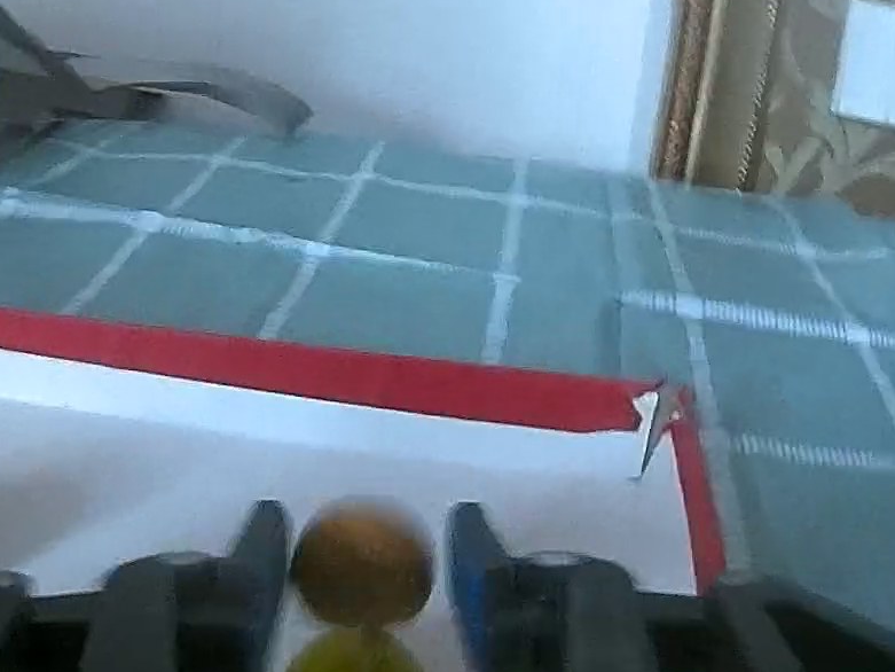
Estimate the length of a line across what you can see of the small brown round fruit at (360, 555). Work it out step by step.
True span: about 2.0 cm
Edges: (360, 504), (360, 625)
Span in the image = 625 - 504 = 121 px
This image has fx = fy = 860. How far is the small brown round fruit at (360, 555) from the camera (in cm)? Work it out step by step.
Distance from the camera = focal length * true span / span in the image = 860 * 2.0 / 121 = 14.2 cm
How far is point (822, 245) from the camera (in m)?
0.468
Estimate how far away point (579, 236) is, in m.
0.454
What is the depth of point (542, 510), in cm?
25.6
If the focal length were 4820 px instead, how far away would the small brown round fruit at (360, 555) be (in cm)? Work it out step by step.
Distance from the camera = focal length * true span / span in the image = 4820 * 2.0 / 121 = 79.7 cm
